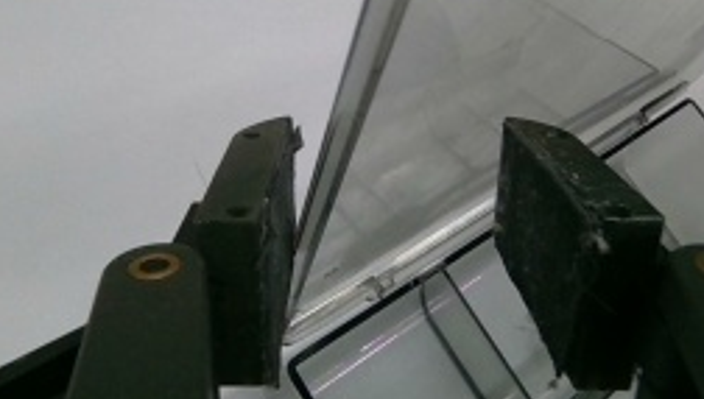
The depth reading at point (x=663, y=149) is 0.28 metres.
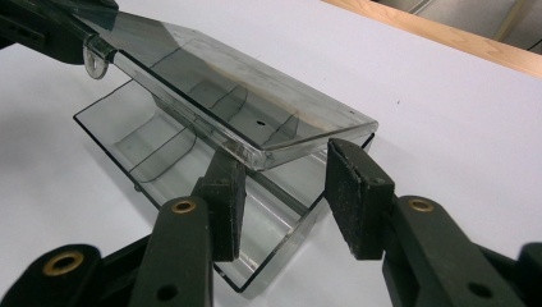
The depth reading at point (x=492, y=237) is 0.17 metres.
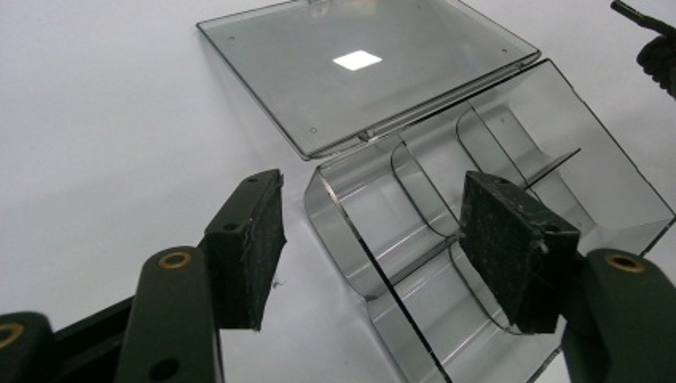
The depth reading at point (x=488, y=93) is 0.25 metres.
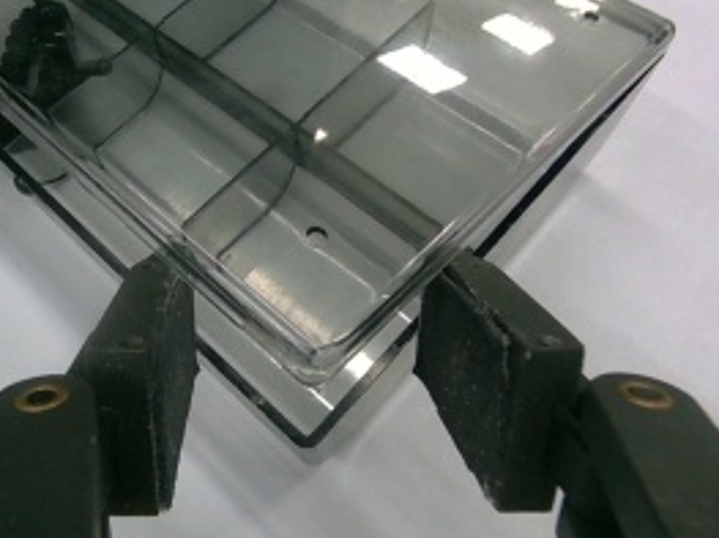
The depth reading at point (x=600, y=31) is 0.15 metres.
